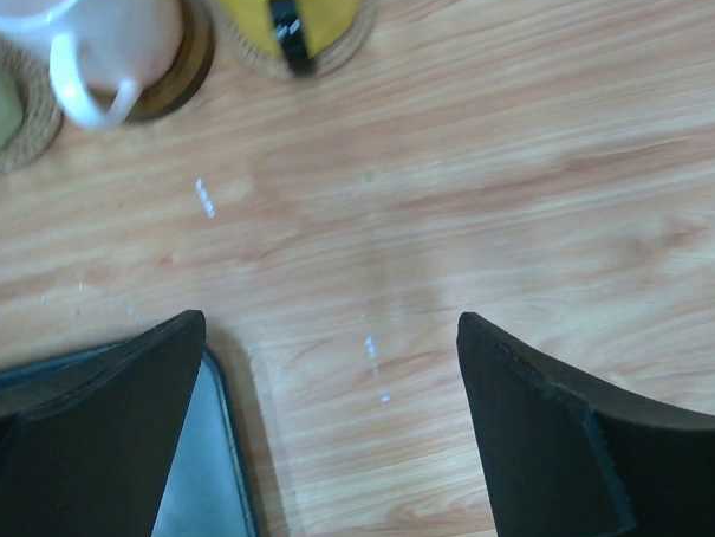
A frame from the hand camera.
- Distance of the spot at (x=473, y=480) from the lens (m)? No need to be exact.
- About 0.27 meters.
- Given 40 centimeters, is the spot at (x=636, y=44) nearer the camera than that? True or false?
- true
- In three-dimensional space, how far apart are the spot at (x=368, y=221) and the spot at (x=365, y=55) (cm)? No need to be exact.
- They're about 11 centimeters apart.
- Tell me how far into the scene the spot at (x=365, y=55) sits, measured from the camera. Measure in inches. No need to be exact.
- The depth is 11 inches.
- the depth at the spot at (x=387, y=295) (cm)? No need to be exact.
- Approximately 28 centimeters.
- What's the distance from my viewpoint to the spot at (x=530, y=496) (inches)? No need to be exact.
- The depth is 4 inches.
